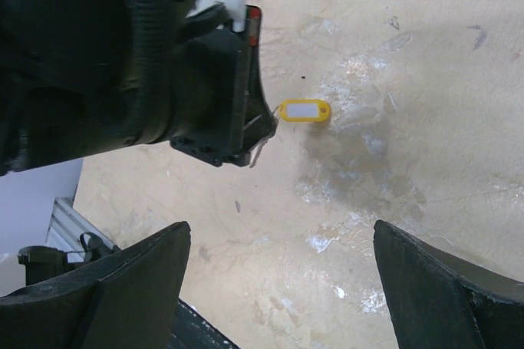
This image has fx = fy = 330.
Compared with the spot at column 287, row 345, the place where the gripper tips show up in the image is higher.
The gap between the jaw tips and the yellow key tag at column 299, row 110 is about 19.7 centimeters.
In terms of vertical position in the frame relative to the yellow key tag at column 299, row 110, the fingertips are further down.
